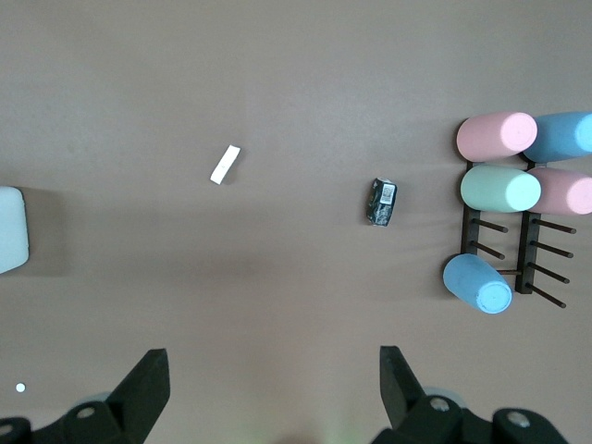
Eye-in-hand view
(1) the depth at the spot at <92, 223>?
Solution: approximately 63.3 centimeters
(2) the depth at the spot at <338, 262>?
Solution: approximately 64.7 centimeters
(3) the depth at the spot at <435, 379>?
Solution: approximately 68.8 centimeters
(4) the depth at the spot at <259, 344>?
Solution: approximately 67.5 centimeters
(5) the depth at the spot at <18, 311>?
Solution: approximately 66.3 centimeters
